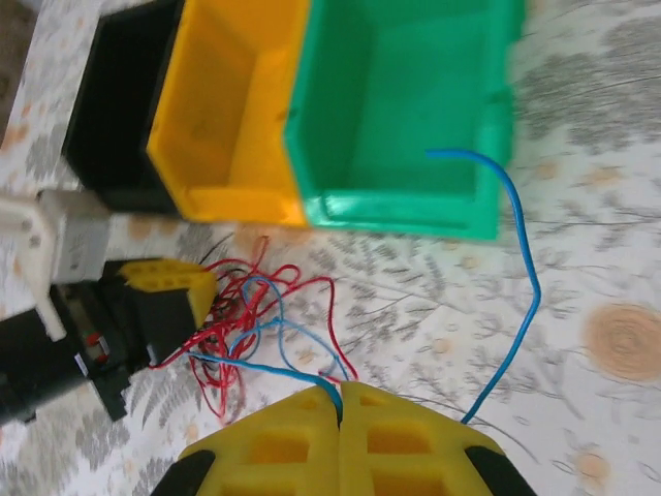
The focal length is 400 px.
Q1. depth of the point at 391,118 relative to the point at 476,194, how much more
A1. 86 mm

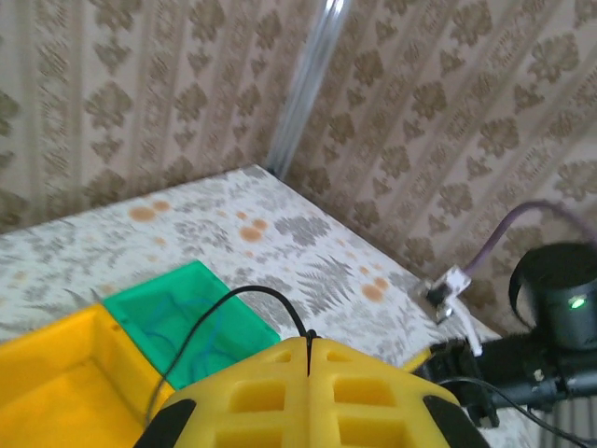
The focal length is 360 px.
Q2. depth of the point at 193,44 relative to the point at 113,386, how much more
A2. 182 mm

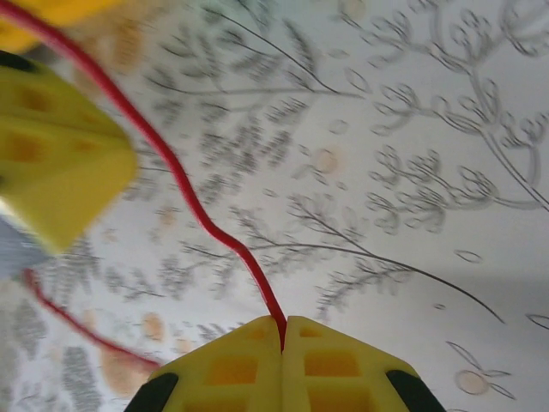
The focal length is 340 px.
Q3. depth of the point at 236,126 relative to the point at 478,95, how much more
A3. 51 mm

